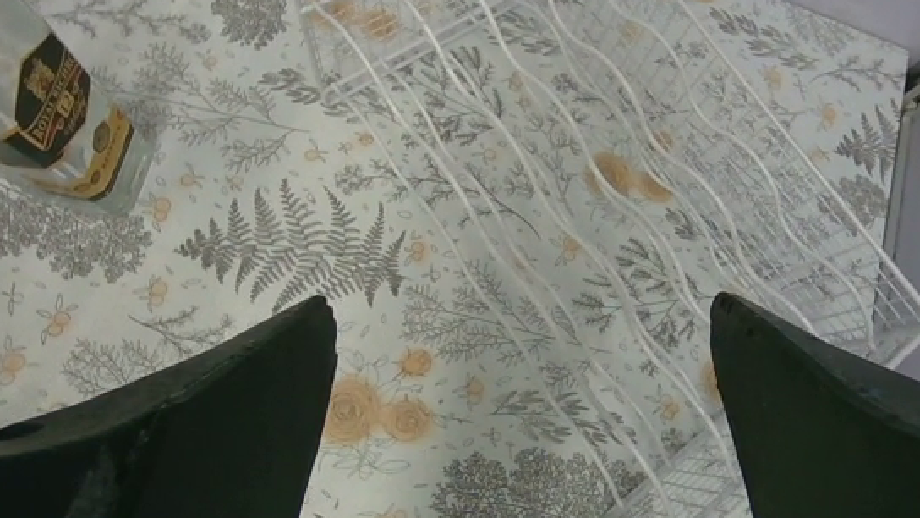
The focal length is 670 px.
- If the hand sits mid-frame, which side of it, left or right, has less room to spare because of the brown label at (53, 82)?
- Left.
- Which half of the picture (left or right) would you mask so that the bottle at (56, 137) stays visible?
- Right.
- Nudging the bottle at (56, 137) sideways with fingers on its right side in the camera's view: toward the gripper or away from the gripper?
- Away from the gripper.
